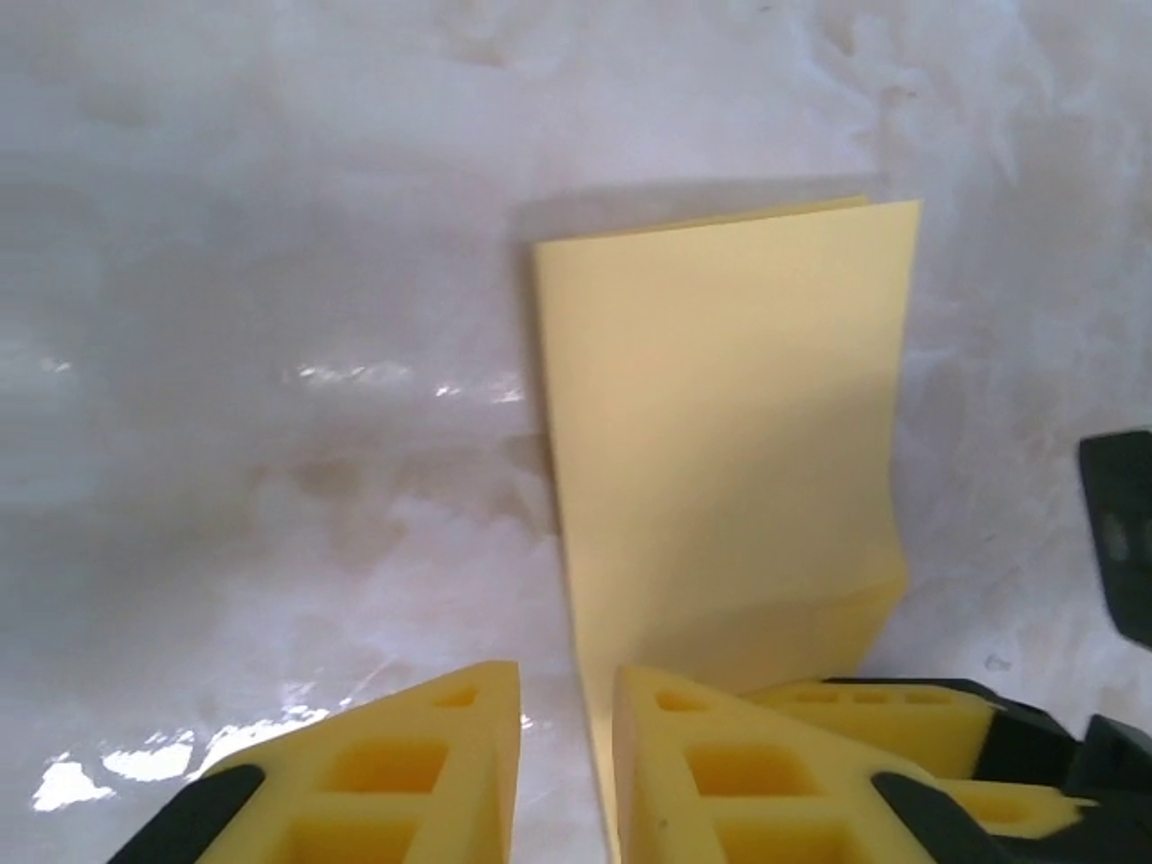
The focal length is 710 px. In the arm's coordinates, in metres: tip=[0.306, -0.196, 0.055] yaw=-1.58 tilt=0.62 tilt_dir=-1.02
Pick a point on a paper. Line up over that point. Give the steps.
Paper: at (731, 432)
Where the gripper would land: (450, 596)
Error right in the image ≈ 0.065 m
Error up in the image ≈ 0.027 m
Image right, in the arm's axes = (cos(yaw), sin(yaw)) = (cos(-1.58), sin(-1.58)) = (-0.009, -1.000)
Image up, in the arm's axes = (-sin(yaw), cos(yaw)) = (1.000, -0.009)
Move = error right × image right + error up × image up = 0.065 × (-0.009, -1.000) + 0.027 × (1.000, -0.009) = (0.026, -0.065) m
New position = tip + move = (0.306, -0.196) + (0.026, -0.065) = (0.332, -0.261) m
Distance to move = √(0.026² + (-0.065)²) = 0.070 m
Lined up already (within 0.02 m)? 0.070 ≥ 0.02, so no
